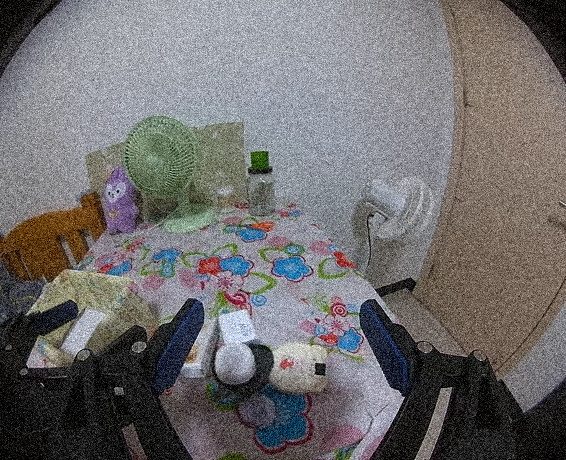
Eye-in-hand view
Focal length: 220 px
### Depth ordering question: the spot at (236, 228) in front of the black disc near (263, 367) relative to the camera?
no

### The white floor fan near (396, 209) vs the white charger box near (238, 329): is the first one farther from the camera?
yes

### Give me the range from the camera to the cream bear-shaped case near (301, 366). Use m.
0.234

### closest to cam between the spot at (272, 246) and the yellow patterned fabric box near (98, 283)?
yellow patterned fabric box near (98, 283)

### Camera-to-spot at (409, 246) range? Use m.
1.095

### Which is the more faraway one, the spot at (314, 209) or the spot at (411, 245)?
spot at (411, 245)

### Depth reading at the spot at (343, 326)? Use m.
0.296

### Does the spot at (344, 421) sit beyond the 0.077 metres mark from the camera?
yes

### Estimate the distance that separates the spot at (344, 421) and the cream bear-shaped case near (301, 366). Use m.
0.089

